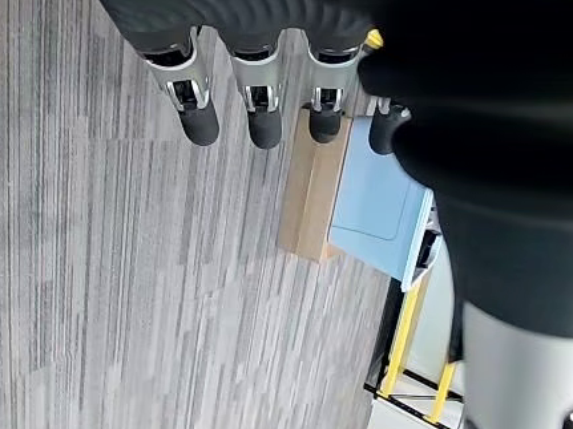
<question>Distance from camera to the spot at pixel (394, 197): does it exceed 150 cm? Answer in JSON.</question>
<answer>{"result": false}</answer>
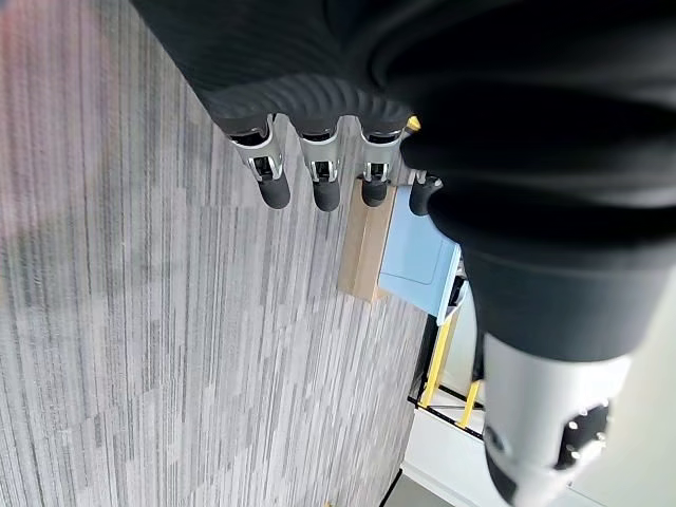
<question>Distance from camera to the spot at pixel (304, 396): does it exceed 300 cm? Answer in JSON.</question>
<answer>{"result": false}</answer>
